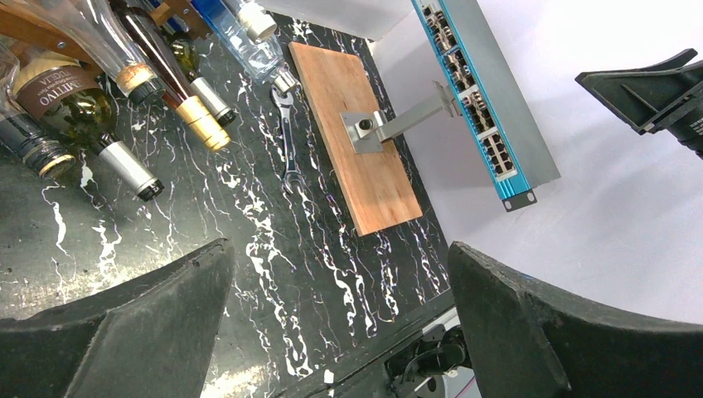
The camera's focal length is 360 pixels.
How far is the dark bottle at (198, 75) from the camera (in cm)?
45.6
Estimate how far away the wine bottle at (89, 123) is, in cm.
37.8
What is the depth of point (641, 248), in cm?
66.9
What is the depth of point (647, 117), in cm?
38.3
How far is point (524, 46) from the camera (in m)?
0.74
